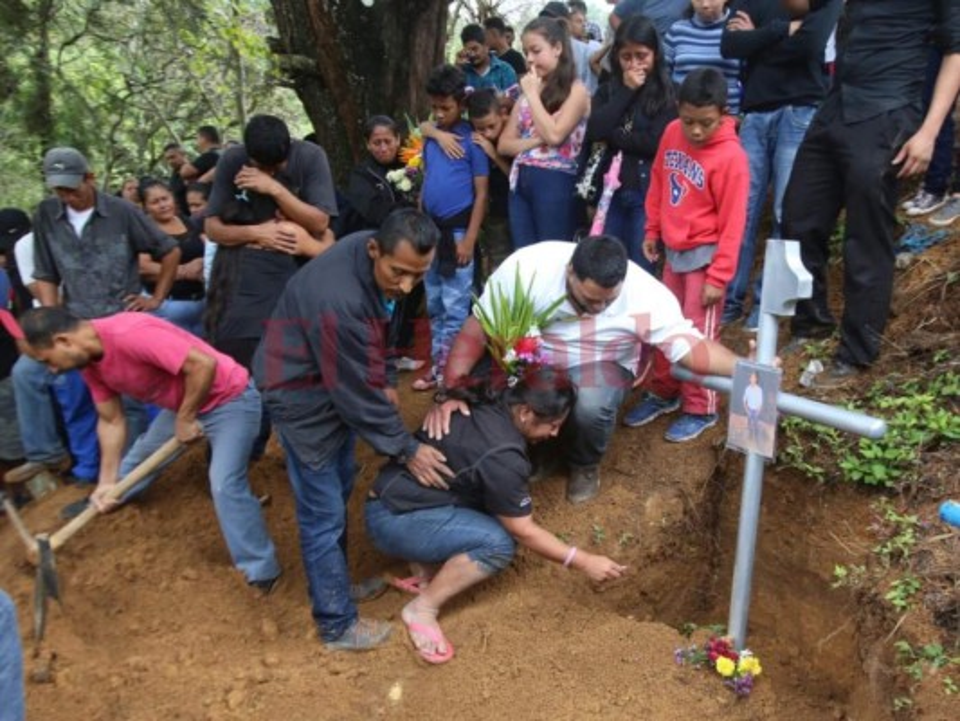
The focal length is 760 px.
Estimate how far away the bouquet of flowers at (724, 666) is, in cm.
282.6
